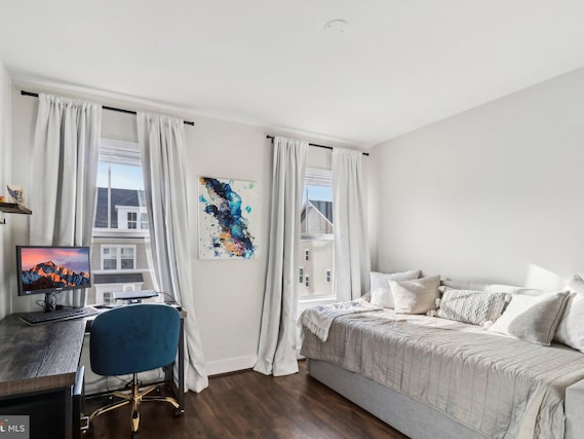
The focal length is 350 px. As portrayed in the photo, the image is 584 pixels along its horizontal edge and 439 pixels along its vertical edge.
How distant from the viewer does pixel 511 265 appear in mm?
3051

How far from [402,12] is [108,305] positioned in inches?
113

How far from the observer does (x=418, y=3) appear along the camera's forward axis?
6.21 feet

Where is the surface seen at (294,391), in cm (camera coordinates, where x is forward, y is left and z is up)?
(316, -2, -153)

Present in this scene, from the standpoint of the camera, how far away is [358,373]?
285 centimetres

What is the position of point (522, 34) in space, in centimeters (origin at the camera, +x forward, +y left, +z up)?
(219, -141, 113)

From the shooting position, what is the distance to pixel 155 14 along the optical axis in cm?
197

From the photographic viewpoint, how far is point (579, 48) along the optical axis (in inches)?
93.5

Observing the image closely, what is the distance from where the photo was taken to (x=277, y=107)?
10.9 feet

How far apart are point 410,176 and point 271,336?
92.0 inches

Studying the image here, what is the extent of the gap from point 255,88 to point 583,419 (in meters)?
2.87

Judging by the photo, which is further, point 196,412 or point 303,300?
point 303,300

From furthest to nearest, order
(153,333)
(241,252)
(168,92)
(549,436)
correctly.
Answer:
(241,252) > (168,92) > (153,333) > (549,436)

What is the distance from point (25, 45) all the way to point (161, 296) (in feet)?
6.78

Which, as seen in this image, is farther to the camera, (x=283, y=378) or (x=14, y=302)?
(x=283, y=378)

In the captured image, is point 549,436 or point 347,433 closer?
point 549,436

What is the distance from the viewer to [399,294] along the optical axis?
134 inches

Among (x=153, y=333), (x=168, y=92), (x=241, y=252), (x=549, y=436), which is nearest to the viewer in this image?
(x=549, y=436)

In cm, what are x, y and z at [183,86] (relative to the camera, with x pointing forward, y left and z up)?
(288, 89, 108)

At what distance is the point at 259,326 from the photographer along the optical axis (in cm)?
371

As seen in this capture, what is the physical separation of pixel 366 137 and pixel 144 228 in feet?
8.83

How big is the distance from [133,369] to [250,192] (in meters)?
1.96

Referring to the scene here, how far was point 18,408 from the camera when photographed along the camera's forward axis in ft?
4.33
